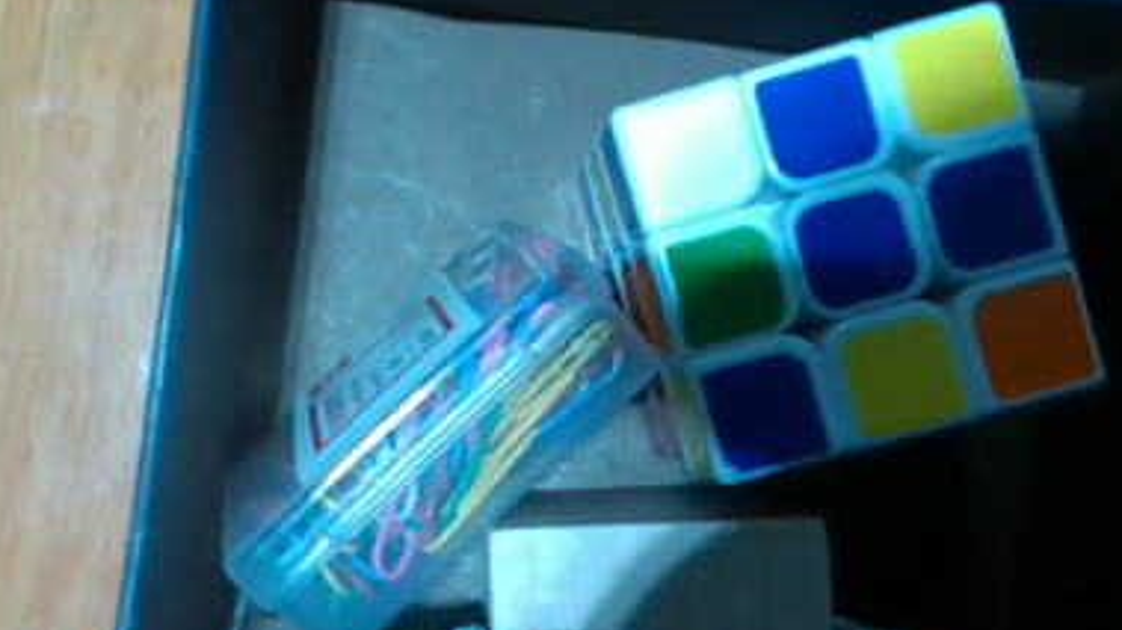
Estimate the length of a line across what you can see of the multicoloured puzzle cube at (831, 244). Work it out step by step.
Actual size: about 5.4 cm
Opposite edges: (779, 64), (888, 442)
Size in the image = sqrt((888 - 779)^2 + (442 - 64)^2) = 393 px
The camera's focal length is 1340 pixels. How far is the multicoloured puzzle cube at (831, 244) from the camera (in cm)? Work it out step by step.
Depth = focal length * actual size / size in the image = 1340 * 5.4 / 393 = 18.4 cm
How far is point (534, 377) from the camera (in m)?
0.195
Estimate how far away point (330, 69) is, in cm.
24.3
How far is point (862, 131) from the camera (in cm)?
18.5
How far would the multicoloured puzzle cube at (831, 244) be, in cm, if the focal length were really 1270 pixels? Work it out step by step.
Depth = focal length * actual size / size in the image = 1270 * 5.4 / 393 = 17.5 cm
